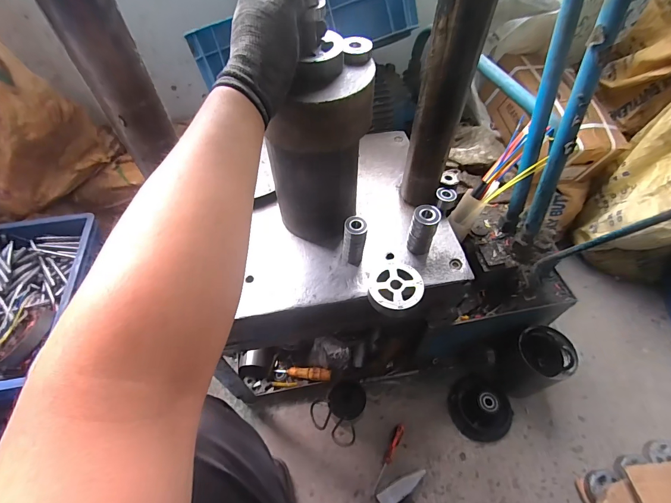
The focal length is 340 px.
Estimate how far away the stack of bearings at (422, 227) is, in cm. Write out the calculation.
Edges: (432, 205), (413, 254)
Real size across the view ≈ 8.2 cm
Size in pixels = sqrt((432 - 413)^2 + (254 - 205)^2) = 53 px
Distance from the camera = focal length * real size / size in pixels = 340 * 8.2 / 53 = 52.6 cm
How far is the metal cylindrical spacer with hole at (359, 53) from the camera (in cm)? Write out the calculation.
Edges: (358, 36), (358, 66)
Real size across the view ≈ 3.6 cm
Size in pixels = 66 - 36 = 30 px
Distance from the camera = focal length * real size / size in pixels = 340 * 3.6 / 30 = 40.8 cm
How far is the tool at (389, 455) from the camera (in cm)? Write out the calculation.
Edges: (401, 423), (375, 494)
Real size across the view ≈ 16.9 cm
Size in pixels = sqrt((401 - 375)^2 + (494 - 423)^2) = 76 px
Distance from the camera = focal length * real size / size in pixels = 340 * 16.9 / 76 = 75.6 cm
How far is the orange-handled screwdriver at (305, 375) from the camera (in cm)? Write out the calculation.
Edges: (274, 372), (331, 372)
Real size across the view ≈ 14.1 cm
Size in pixels = 331 - 274 = 57 px
Distance from the camera = focal length * real size / size in pixels = 340 * 14.1 / 57 = 84.1 cm
